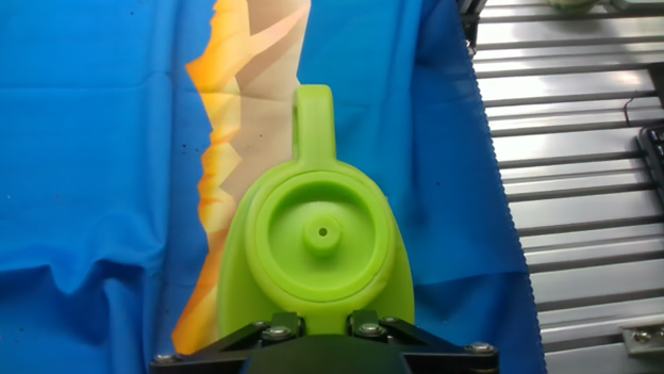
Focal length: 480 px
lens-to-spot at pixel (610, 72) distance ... 60.3 cm.
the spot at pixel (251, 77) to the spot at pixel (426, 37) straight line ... 21.3 cm.
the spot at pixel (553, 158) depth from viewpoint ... 55.7 cm.
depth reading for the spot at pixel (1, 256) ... 46.0 cm.
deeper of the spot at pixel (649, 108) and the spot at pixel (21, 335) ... The spot at pixel (649, 108).
